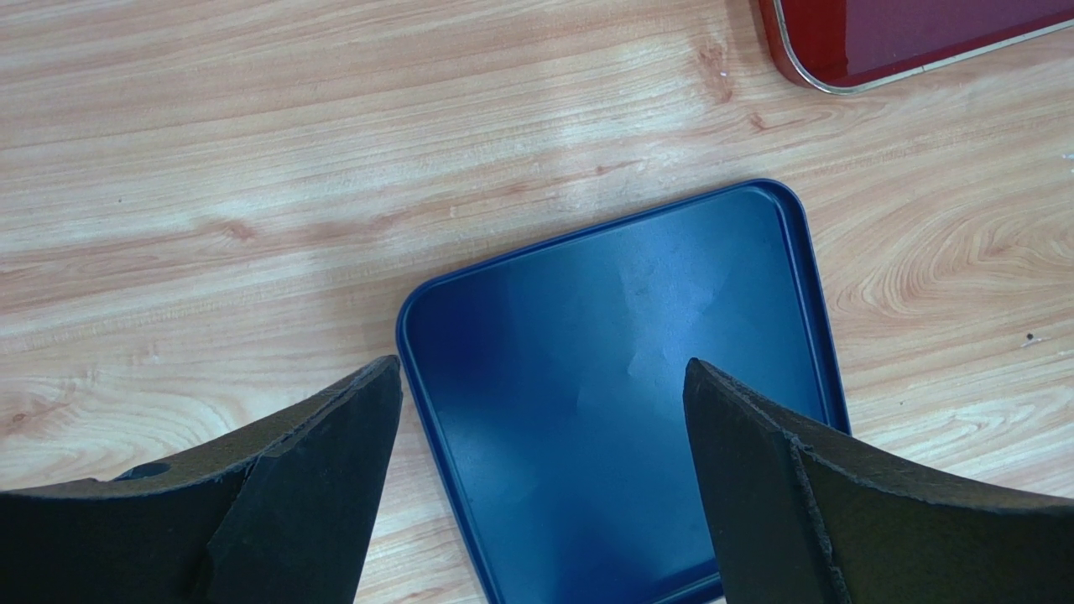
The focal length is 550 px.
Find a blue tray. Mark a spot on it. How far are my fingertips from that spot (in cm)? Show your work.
Where the fingertips would meet: at (541, 376), depth ~ 14.9 cm
Blue tray: at (554, 336), depth ~ 23.9 cm
Ahead = object depth - fingertip depth = 23.9 - 14.9 = 9.0 cm
Right of the fingertips ~ 0.5 cm
Down from the fingertips ~ -0.6 cm
Total distance = sqrt(ahead**2 + right**2 + down**2) = sqrt(9.0**2 + 0.5**2 + (-0.6)**2) = 9.0 cm
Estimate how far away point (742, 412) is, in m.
0.106
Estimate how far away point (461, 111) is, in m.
0.222
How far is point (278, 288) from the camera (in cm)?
21.8
